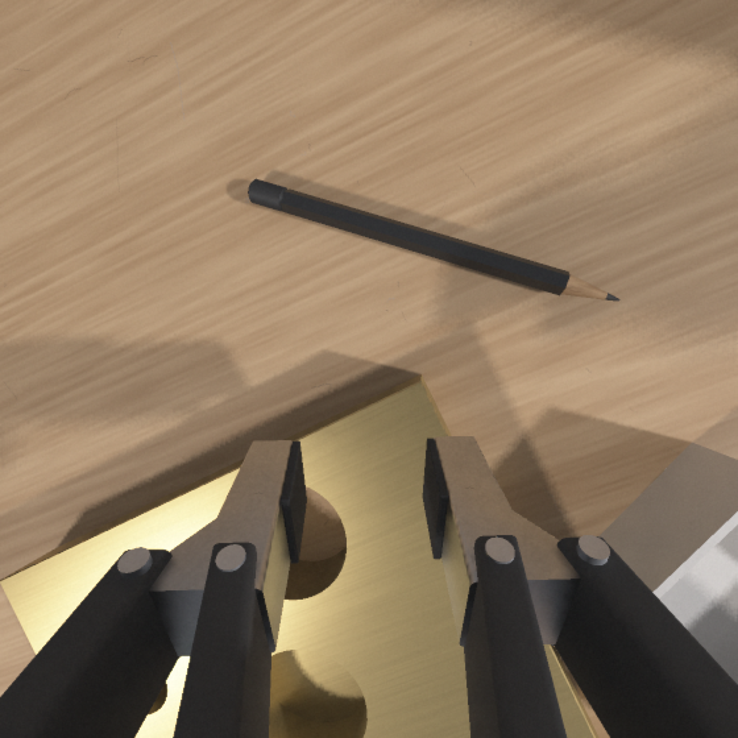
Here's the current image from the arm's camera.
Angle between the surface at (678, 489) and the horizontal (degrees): 90
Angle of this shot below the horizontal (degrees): 82
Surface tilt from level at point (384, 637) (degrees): 0
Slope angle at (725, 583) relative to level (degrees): 0
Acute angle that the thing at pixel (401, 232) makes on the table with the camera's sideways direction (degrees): 18
